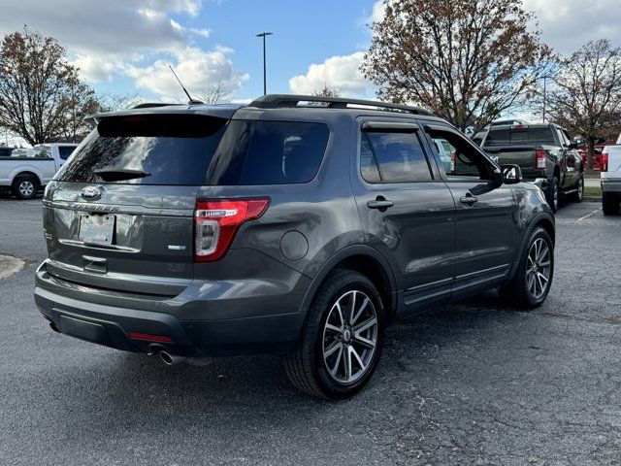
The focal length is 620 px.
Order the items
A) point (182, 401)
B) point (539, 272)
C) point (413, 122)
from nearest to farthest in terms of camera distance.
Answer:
1. point (182, 401)
2. point (413, 122)
3. point (539, 272)

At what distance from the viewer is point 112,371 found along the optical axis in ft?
13.9

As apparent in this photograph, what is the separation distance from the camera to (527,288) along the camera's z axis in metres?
5.53

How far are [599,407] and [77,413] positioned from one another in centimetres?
301

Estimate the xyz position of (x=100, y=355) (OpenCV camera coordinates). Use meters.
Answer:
(-1.55, 0.91, 4.55)

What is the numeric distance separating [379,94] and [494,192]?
19034 millimetres

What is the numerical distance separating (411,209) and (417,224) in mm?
128

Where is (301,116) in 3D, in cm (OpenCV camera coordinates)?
(-5, -69, 366)

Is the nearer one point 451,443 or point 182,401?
point 451,443

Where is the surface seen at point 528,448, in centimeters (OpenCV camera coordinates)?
(109, 107, 308)

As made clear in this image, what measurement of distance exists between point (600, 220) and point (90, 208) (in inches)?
440

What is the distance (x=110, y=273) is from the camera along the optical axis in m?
3.38

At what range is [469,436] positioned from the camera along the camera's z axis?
126 inches

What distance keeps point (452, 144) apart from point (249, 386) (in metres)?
2.56

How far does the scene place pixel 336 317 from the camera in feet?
12.1

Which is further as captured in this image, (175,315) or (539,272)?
(539,272)

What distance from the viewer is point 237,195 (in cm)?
316

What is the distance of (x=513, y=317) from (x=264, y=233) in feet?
10.1

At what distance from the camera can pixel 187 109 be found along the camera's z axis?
3410 millimetres

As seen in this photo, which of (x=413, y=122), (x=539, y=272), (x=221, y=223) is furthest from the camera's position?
(x=539, y=272)

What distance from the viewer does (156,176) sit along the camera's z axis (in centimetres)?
330

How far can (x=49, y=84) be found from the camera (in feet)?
110
